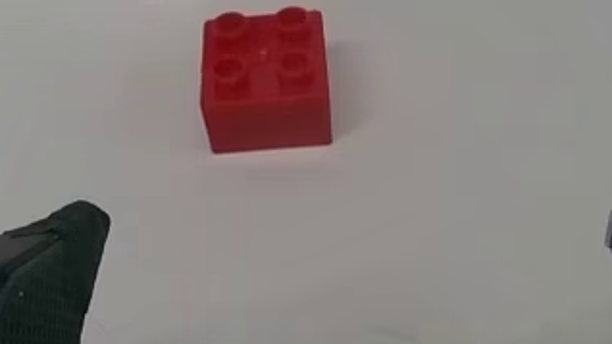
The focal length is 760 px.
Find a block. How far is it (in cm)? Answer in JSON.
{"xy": [268, 79], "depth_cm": 18.3}
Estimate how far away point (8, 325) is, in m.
0.071
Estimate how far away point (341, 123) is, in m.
0.197
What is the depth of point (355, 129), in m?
0.196
